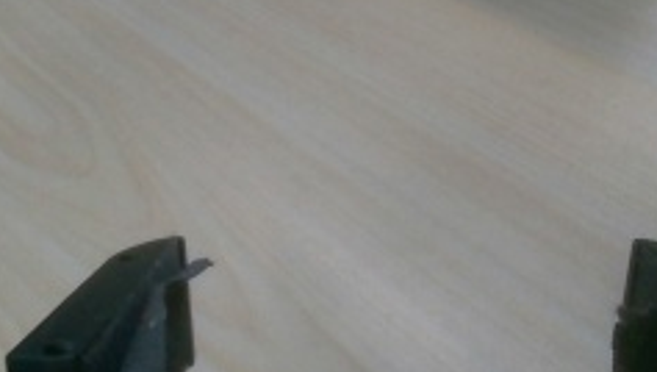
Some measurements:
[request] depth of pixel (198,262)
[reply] Maybe 15.2 cm.
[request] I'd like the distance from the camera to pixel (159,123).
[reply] 18.8 cm or so.
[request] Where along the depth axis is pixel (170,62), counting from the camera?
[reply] Estimated at 20.5 cm.
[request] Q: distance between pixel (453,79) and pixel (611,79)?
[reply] Best guess: 4.6 cm.
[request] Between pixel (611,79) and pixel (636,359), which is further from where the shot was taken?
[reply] Looks like pixel (611,79).
